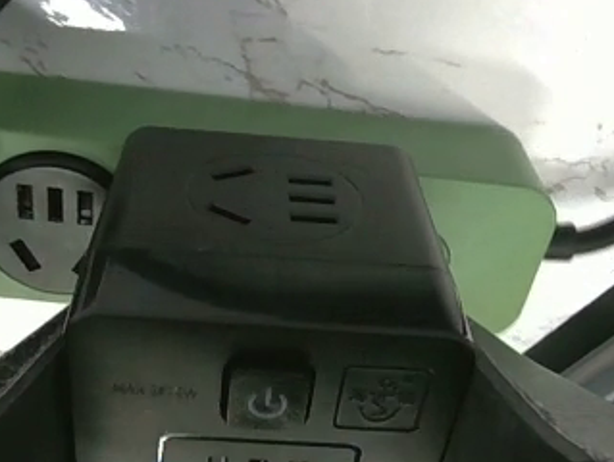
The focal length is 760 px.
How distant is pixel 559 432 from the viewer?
0.084 m

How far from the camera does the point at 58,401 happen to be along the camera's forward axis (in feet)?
0.369

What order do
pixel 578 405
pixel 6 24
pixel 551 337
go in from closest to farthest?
pixel 578 405 → pixel 6 24 → pixel 551 337

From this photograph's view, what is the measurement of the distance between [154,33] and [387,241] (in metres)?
0.081

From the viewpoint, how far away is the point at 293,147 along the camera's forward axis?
0.470 feet

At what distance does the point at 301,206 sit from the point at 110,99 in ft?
0.217

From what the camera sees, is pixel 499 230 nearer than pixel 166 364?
No

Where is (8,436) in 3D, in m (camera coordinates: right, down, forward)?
(-0.037, 0.025, 0.092)

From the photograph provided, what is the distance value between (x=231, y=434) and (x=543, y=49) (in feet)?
0.384

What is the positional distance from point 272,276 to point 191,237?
0.015 m

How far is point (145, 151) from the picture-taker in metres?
0.137

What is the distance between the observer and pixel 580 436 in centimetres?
8.3

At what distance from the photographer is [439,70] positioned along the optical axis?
17.9 centimetres

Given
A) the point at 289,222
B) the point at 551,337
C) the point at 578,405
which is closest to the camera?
the point at 578,405

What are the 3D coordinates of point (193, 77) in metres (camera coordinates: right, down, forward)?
(-0.027, -0.036, 0.177)

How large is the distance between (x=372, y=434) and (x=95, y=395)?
0.139 feet

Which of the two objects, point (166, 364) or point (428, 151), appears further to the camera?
point (428, 151)

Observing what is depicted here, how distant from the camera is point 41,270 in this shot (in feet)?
0.545

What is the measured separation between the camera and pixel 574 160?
0.197m

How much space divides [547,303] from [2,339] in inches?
6.48

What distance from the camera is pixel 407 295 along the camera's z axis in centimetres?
11.3

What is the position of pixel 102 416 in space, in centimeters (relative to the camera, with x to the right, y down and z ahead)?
(-3.1, 2.8, 11.2)

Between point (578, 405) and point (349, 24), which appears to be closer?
point (578, 405)
